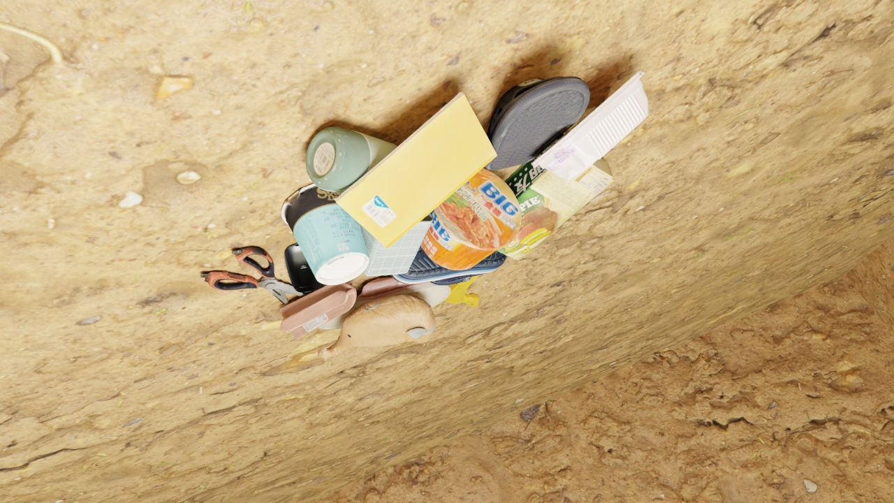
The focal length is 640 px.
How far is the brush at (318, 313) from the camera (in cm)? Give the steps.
Edge pixels: (280, 326), (356, 289)
Real size across the line of sight ~ 15.0 cm
Apparent size = sqrt((356 - 280)**2 + (326 - 289)**2) = 85 px
Depth = focal length * real size / apparent size = 640 * 15.0 / 85 = 112.9 cm
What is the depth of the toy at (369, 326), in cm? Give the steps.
Edge pixels: (318, 352), (434, 328)
Real size across the line of sight ~ 21.9 cm
Apparent size = sqrt((434 - 318)**2 + (352 - 328)**2) = 118 px
Depth = focal length * real size / apparent size = 640 * 21.9 / 118 = 118.8 cm
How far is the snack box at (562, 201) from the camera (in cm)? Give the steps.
Edge pixels: (500, 250), (606, 162)
Real size across the line of sight ~ 23.6 cm
Apparent size = sqrt((606 - 500)**2 + (250 - 162)**2) = 138 px
Depth = focal length * real size / apparent size = 640 * 23.6 / 138 = 109.4 cm
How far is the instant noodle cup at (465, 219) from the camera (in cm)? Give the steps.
Edge pixels: (430, 259), (512, 190)
Real size across the line of sight ~ 17.0 cm
Apparent size = sqrt((512 - 430)**2 + (259 - 190)**2) = 107 px
Depth = focal length * real size / apparent size = 640 * 17.0 / 107 = 101.7 cm
